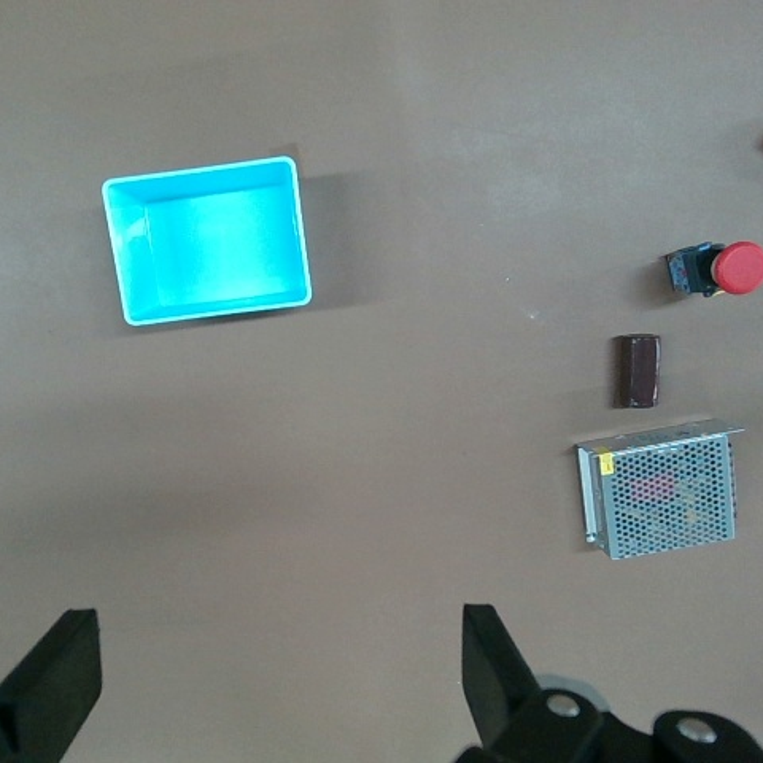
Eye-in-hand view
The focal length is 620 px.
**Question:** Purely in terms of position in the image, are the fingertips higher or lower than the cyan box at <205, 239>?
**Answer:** lower

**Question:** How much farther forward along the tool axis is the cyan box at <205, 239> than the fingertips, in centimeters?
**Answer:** 37.3 cm

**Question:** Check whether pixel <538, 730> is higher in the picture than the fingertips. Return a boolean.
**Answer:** false

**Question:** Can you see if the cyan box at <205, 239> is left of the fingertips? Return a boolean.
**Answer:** true

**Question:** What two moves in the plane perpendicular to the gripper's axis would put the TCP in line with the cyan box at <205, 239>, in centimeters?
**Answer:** 9.0 cm to the left / 15.7 cm up

